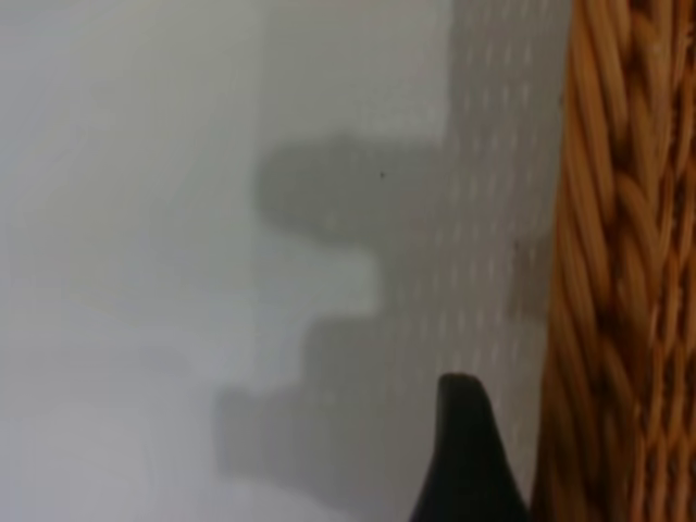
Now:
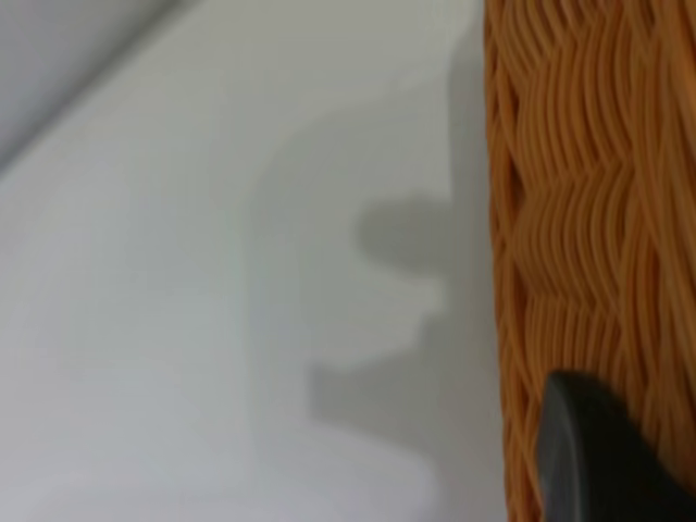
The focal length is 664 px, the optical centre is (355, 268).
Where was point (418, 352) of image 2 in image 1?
[365, 295]
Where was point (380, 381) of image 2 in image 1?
[302, 319]
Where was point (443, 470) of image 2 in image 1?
[352, 458]
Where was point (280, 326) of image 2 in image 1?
[183, 207]
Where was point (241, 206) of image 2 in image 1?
[174, 20]
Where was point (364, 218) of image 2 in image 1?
[345, 90]
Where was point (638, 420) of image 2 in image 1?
on the gripper
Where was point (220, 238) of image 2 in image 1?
[129, 57]
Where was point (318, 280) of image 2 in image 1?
[255, 158]
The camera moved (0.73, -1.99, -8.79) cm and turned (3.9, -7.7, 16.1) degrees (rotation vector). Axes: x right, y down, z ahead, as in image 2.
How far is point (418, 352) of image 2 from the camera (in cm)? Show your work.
Match in image 1: (365, 295)
Lens distortion: small
With the camera's turn undone = (365, 295) rotated by (-3.9, 7.7, -16.1) degrees = (468, 324)
Shift in x = 468 - 418 = 50 px
Pixels from centre = 468 - 355 = 113 px
Depth = (focal length * move right - pixels from centre * move ahead) / shift = (664 * 0.73 - 113 * (-8.79)) / 50 = (484.72 - (-993.27)) / 50 = 1477.99 / 50 = 29.6 cm
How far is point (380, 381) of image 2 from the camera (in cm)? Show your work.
Match in image 1: (302, 319)
Lens distortion: small
With the camera's turn undone = (302, 319) rotated by (-3.9, 7.7, -16.1) degrees = (413, 365)
Shift in x = 413 - 380 = 33 px
Pixels from centre = 413 - 355 = 58 px
Depth = (focal length * move right - pixels from centre * move ahead) / shift = (664 * 0.73 - 58 * (-8.79)) / 33 = (484.72 - (-509.82)) / 33 = 994.54 / 33 = 30.1 cm
